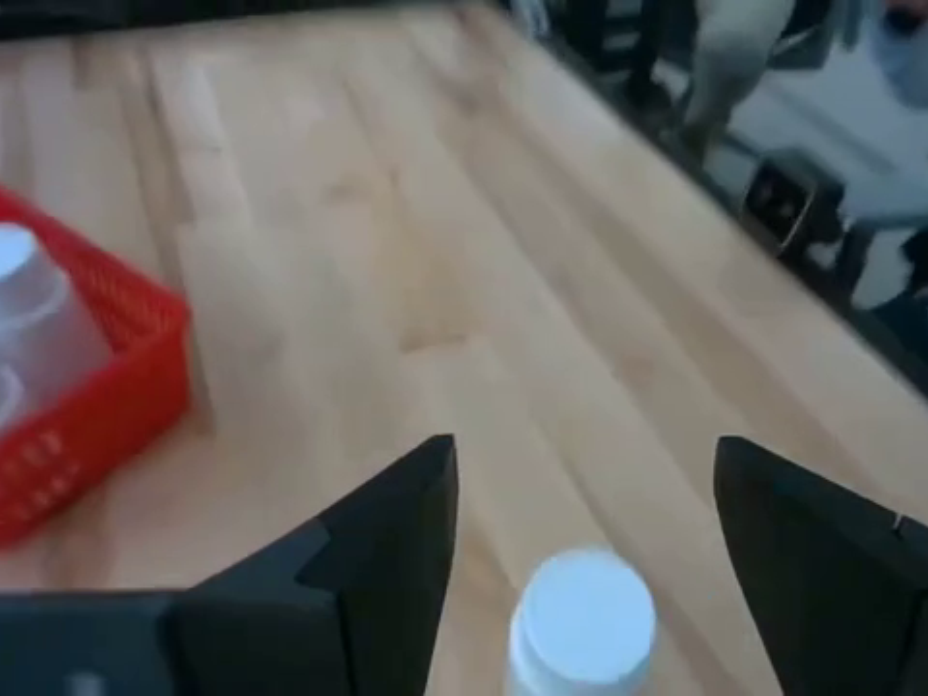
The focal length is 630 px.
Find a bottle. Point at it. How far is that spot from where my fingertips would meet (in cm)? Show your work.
Where the fingertips would meet: at (589, 463), depth ≈ 11.0 cm
Bottle: at (584, 617), depth ≈ 16.5 cm
Forward = object depth - fingertip depth = 16.5 - 11.0 = 5.5 cm
Right of the fingertips ≈ 0.4 cm
Down from the fingertips ≈ 5.1 cm
Straight-line distance = sqrt(forward^2 + right^2 + down^2) = sqrt(5.5^2 + 0.4^2 + 5.1^2) = 7.5 cm
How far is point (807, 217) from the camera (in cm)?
34.9
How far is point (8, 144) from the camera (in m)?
0.394
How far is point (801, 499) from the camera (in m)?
0.079
